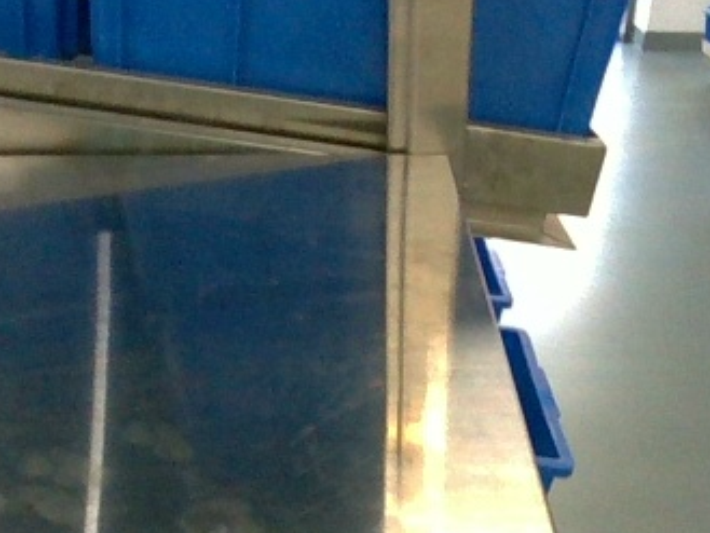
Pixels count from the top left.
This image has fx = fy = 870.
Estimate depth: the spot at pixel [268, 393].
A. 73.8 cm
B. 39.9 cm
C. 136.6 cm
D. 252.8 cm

B. 39.9 cm

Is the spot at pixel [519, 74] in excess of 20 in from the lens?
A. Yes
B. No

A. Yes

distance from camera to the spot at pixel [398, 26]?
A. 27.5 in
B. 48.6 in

A. 27.5 in

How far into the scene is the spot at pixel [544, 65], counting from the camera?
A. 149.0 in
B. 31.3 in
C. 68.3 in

B. 31.3 in

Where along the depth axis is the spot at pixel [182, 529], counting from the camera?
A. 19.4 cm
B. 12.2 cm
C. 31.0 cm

C. 31.0 cm

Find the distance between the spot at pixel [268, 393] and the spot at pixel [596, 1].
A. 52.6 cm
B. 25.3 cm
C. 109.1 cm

A. 52.6 cm

